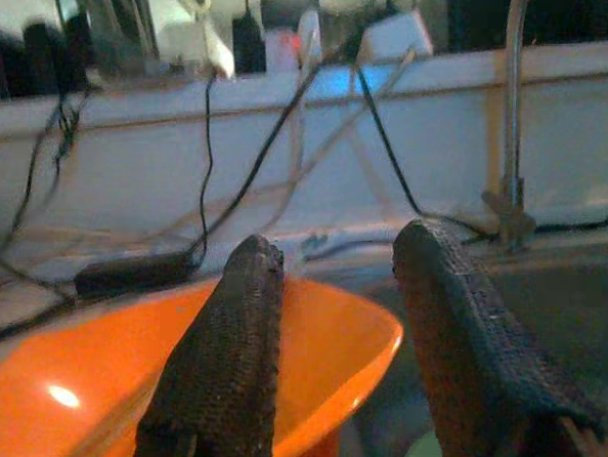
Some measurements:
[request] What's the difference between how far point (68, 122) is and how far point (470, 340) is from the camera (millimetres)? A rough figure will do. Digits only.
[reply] 404
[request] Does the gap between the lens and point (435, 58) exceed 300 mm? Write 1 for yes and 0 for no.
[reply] 1
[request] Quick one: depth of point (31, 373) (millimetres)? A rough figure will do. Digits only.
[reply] 243
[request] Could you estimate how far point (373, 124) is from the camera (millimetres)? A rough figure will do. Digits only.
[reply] 502
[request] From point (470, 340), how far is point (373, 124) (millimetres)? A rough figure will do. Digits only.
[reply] 465
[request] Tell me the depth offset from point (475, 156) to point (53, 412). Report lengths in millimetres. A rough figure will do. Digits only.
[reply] -274
